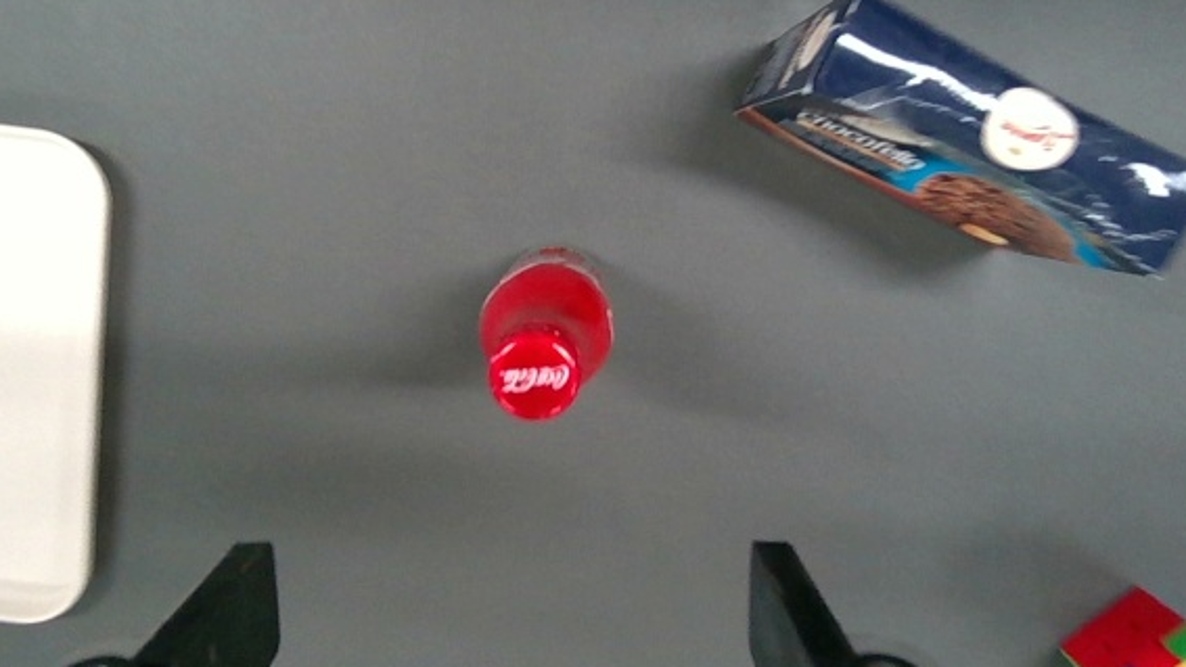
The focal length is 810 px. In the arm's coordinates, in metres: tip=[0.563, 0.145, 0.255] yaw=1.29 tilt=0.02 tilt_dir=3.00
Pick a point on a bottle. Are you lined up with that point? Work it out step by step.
Bottle: pixel (549, 333)
Spot straight below the gripper: (526, 425)
Gap right in the picture: about 0.007 m
Gap up in the picture: about 0.027 m
Picture right, in the arm's axes = (cos(yaw), sin(yaw)) = (cos(1.29), sin(1.29)) = (0.277, 0.961)
Picture up, in the arm's axes = (-sin(yaw), cos(yaw)) = (-0.961, 0.277)
Move = gap right * picture right + gap up * picture up = 0.007 * (0.277, 0.961) + 0.027 * (-0.961, 0.277) = (-0.024, 0.014) m
Target = tip + move = (0.563, 0.145) + (-0.024, 0.014) = (0.539, 0.159) m
Length of the move = sqrt((-0.024)^2 + 0.014^2) = 0.028 m
Lined up (within 0.02 m)? 0.028 >= 0.02, so no
